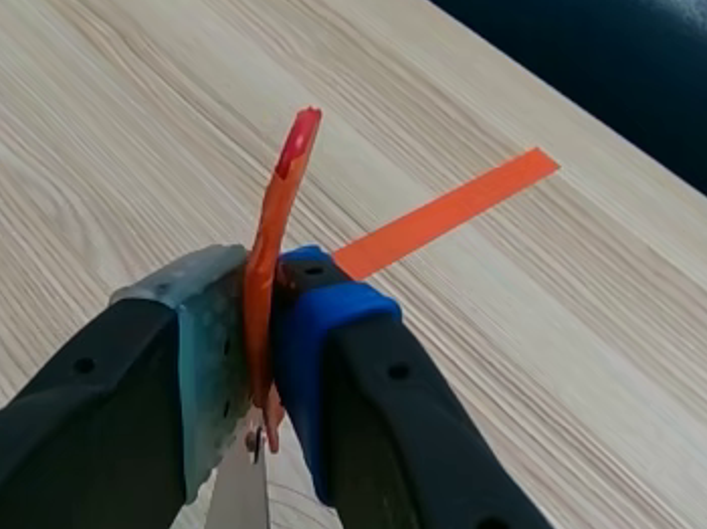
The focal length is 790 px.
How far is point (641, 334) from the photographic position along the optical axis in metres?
0.381

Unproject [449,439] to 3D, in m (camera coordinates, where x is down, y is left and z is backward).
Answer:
(0.017, -0.009, -0.077)

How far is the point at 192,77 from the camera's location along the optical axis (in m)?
0.439

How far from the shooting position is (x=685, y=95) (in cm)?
50.6

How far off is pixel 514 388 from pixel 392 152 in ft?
0.504

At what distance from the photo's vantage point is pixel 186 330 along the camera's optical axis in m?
0.103

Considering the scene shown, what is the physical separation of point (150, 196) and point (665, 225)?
10.98 inches

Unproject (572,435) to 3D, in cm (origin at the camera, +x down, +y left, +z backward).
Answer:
(7.1, -9.1, -33.2)

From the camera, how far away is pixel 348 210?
39.4 cm

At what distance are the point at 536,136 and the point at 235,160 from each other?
0.185m

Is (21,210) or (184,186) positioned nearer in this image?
(21,210)

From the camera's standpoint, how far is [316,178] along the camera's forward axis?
0.404 meters

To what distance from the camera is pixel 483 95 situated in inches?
19.28

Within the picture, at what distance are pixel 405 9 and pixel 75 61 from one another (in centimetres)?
22.9

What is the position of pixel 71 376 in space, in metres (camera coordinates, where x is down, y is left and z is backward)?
(0.012, 0.031, -0.086)

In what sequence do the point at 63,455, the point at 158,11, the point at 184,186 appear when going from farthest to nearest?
1. the point at 158,11
2. the point at 184,186
3. the point at 63,455

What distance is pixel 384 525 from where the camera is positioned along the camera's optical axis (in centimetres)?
8.0

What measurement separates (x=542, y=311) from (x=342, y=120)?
0.510 ft

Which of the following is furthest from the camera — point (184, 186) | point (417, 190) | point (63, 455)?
point (417, 190)

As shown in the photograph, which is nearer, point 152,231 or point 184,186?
point 152,231

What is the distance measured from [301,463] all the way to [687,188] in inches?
12.15

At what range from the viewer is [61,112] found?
0.397 m

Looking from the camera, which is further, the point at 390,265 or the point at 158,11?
the point at 158,11
